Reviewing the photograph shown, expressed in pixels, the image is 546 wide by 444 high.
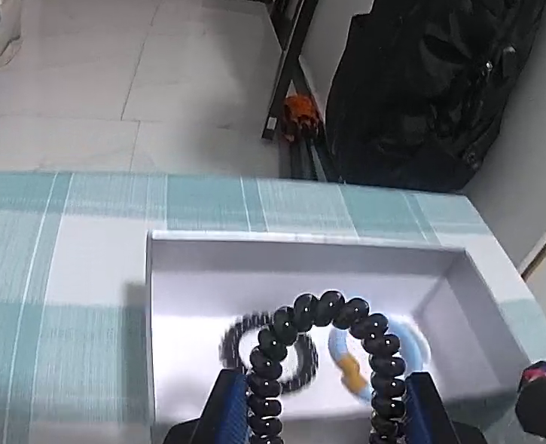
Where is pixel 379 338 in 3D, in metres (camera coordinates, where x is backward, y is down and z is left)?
(-0.113, 0.029, -0.027)

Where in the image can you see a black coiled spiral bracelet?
[324, 407]

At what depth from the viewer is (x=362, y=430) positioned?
0.173m

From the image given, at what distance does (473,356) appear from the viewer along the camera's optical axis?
0.772 ft

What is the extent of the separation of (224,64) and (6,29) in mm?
770

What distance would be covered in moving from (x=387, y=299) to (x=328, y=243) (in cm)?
6.7

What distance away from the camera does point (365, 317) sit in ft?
0.380

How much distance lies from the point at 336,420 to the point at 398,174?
455 millimetres

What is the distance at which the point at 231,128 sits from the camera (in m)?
1.237

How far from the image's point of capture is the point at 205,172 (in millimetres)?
1069

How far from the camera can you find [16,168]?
92.9 cm

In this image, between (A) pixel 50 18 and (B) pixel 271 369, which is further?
(A) pixel 50 18

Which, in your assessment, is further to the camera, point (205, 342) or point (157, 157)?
point (157, 157)

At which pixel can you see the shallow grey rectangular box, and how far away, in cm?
(188,316), 24.9 cm

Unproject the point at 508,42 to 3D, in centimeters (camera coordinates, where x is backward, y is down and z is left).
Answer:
(-44.1, -20.7, -25.3)

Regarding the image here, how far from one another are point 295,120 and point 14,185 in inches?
37.08

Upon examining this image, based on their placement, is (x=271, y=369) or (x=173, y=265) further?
(x=173, y=265)

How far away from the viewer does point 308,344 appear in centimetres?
25.0

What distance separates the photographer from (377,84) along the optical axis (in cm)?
55.7
